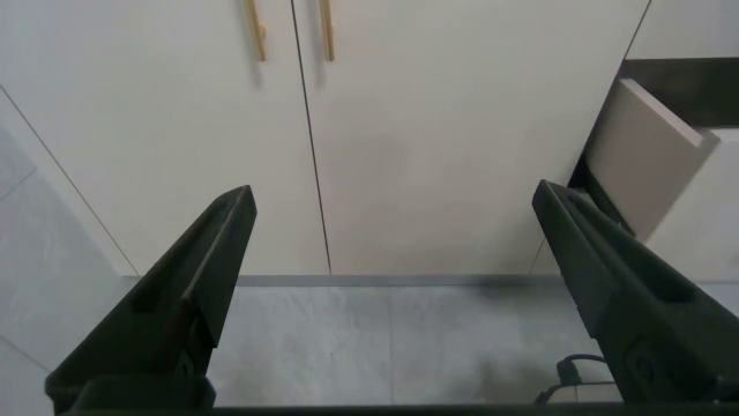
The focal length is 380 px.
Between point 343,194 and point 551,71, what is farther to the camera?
point 343,194

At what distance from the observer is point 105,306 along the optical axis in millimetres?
694

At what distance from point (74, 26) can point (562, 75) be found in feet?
1.917

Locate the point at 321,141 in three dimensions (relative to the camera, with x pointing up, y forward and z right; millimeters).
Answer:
(99, 534, -64)

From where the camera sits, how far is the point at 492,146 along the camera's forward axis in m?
0.544

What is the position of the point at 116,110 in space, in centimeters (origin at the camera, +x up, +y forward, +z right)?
(13.4, 49.7, -33.2)

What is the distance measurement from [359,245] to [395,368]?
242 millimetres

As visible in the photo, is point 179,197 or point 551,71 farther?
point 179,197

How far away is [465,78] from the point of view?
47.4cm

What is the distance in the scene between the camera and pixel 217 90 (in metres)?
0.480

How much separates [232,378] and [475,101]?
0.630m

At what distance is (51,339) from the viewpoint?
58.7 centimetres

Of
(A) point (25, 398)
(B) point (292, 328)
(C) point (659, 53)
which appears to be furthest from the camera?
(B) point (292, 328)

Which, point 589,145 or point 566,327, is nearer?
point 589,145

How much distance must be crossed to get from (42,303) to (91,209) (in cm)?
15.7

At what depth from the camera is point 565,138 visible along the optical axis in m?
0.538

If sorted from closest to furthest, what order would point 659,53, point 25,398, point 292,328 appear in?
point 659,53 → point 25,398 → point 292,328

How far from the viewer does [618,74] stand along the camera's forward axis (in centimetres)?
49.4

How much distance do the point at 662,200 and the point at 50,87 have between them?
76.9 centimetres

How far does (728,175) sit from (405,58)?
1.229 ft

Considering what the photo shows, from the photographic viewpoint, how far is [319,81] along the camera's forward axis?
0.474m

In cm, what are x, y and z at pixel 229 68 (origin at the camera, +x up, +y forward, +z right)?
(17.5, 46.1, -16.9)

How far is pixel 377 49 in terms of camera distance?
44.7 centimetres
